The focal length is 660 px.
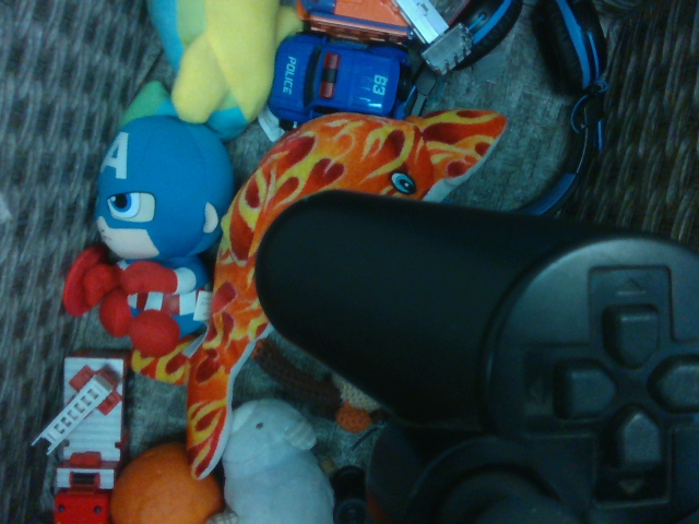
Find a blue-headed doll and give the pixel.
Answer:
[158, 206]

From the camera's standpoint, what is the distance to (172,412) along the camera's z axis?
422mm

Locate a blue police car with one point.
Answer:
[336, 73]

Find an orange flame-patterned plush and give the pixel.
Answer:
[315, 163]

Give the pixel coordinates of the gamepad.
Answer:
(490, 349)
